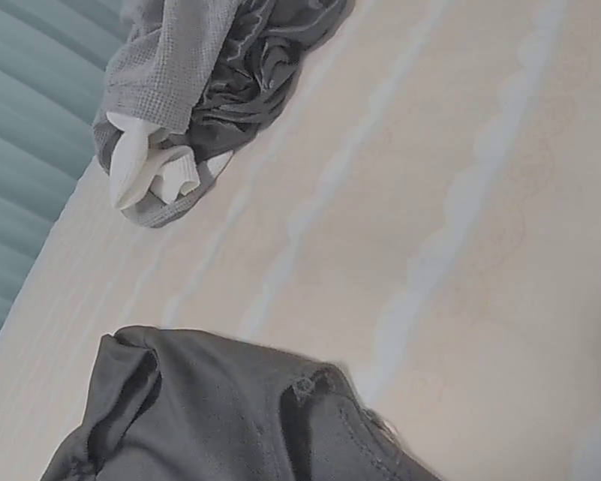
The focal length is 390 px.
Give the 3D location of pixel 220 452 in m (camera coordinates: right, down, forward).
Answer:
(-0.031, 0.088, 0.145)

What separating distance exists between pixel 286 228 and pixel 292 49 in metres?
0.17

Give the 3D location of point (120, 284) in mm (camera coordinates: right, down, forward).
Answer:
(-171, 36, 346)

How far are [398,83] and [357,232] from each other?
9.8cm

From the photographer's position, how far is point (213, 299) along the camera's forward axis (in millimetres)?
224

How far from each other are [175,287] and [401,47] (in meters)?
0.21

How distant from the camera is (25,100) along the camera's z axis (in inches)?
47.93

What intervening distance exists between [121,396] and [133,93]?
0.21 meters

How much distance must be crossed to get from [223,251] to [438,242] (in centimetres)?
13.9

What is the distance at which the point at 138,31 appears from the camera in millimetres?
305

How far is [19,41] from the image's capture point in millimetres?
1165

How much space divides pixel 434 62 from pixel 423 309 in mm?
142

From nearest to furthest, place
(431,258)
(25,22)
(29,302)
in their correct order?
(431,258) → (29,302) → (25,22)

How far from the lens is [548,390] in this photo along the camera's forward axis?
0.10m

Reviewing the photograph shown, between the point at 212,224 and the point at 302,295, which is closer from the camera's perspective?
the point at 302,295

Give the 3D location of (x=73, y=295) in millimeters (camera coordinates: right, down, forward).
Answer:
(-298, 61, 458)

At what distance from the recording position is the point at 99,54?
135.3 cm

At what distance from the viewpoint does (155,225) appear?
1.123ft

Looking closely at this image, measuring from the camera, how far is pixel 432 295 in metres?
0.14

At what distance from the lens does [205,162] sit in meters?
0.32

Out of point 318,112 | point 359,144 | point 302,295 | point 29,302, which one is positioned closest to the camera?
point 302,295

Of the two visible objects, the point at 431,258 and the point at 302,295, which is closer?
the point at 431,258
